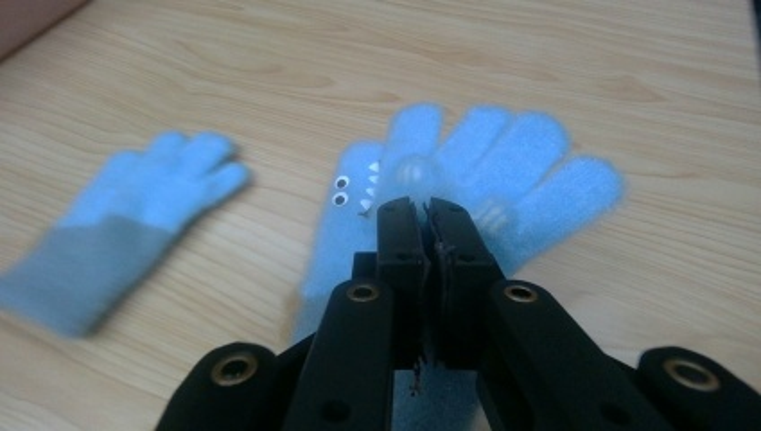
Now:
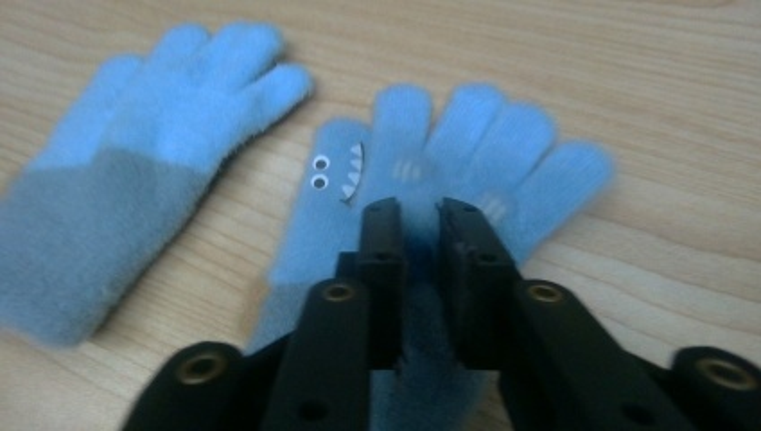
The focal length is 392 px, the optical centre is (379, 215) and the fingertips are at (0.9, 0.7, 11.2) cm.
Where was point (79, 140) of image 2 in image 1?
[90, 209]
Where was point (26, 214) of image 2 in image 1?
[51, 255]
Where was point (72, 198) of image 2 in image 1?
[83, 246]
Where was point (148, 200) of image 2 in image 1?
[132, 248]
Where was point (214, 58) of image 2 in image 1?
[186, 156]
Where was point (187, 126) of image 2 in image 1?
[162, 202]
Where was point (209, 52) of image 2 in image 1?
[183, 152]
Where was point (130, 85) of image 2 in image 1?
[127, 172]
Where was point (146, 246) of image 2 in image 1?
[127, 277]
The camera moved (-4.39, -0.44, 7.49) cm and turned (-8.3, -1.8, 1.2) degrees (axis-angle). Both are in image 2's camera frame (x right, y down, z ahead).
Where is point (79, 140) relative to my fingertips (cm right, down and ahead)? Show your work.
Match in image 1: (90, 209)
Lens distortion: small, but there's too little parallax to triangulate reliably
Depth ≈ 13.4 cm
Right of the camera = (x − centre x) × depth ÷ focal length = (79 − 379) × 13.4 ÷ 392 = -10.3 cm
Down from the camera = (y − centre y) × depth ÷ focal length = (140 − 215) × 13.4 ÷ 392 = -2.6 cm
Offset = (right, down, depth) − fingertips = (-10.3, -2.6, 13.4) − (0.9, 0.7, 11.2) = (-11.2, -3.3, 2.2) cm
Between the fingers? no
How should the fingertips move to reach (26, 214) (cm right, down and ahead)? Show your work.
Match in image 1: (51, 255)
Lens distortion: small
Corrected for the turn = (51, 255) rotated by (8.3, 1.8, -1.2) degrees = (73, 204)
Shift in x = 73 − 26 = 47 px
Pixels from centre = 73 − 379 = -306 px
Depth = (focal length × move right − pixels from centre × move ahead) ÷ shift = (392 × (-4.39) − (-306) × 7.49) ÷ 47 = (-1720.88 − (-2291.94)) ÷ 47 = 571.06 ÷ 47 = 12.2 cm
Right of the camera ≈ -11.2 cm
Down from the camera ≈ 0.0 cm
Offset = (right, down, depth) − fingertips = (-11.2, 0.0, 12.2) − (0.9, 0.7, 11.2) = (-12.1, -0.7, 1.0) cm
Between the fingers? no
